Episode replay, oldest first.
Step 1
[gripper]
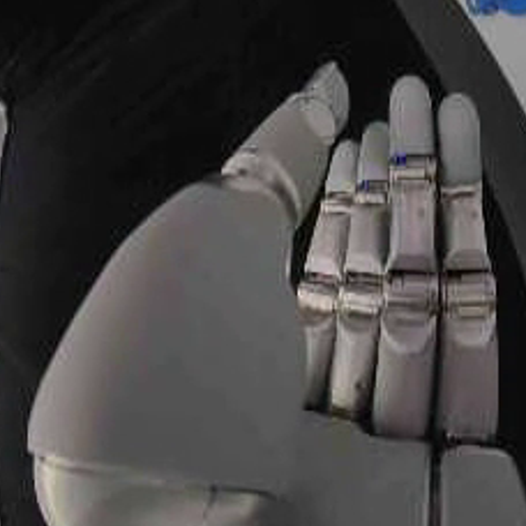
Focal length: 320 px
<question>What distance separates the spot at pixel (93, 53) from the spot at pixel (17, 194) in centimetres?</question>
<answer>63.5 cm</answer>
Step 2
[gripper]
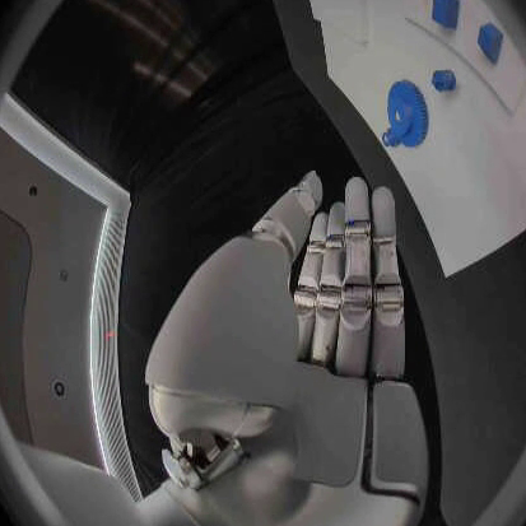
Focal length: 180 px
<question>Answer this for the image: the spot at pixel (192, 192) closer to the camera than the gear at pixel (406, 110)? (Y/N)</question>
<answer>N</answer>
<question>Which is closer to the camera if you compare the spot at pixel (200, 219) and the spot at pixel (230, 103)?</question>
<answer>The spot at pixel (200, 219)</answer>
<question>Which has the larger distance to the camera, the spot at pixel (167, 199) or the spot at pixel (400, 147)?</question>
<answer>The spot at pixel (167, 199)</answer>
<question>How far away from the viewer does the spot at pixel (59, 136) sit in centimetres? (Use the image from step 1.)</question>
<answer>114.2 cm</answer>
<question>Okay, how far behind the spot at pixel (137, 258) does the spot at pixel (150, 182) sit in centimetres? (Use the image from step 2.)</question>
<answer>20.3 cm</answer>
